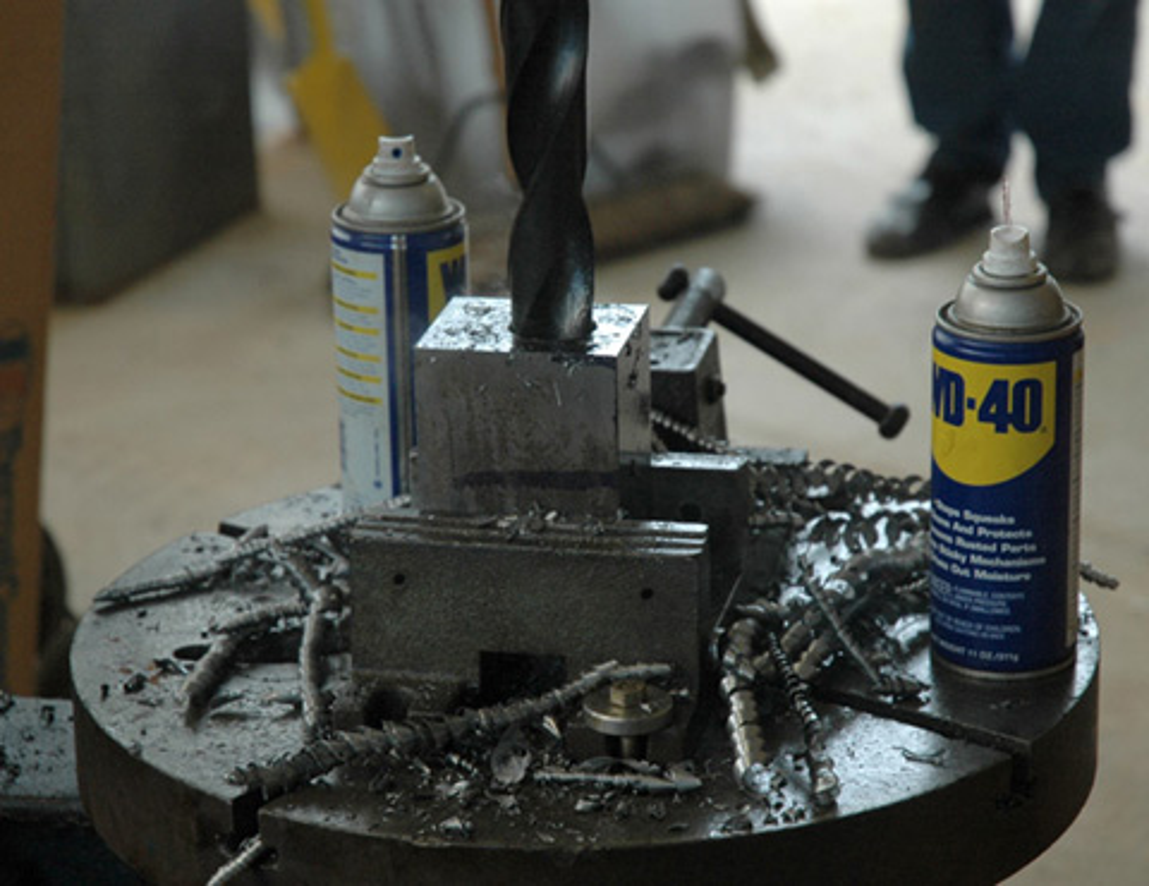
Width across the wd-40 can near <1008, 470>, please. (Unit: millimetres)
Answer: Somewhere near 68mm.
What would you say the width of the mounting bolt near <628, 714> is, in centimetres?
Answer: Maybe 4.1cm.
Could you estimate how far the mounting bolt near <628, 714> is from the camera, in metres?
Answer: I'd say 1.334m.
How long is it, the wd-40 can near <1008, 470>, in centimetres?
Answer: I'd say 21.4cm.
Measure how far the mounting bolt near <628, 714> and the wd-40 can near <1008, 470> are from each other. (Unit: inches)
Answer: They're about 8.5in apart.
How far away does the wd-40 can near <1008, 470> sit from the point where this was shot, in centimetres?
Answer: Estimated at 136.9cm.
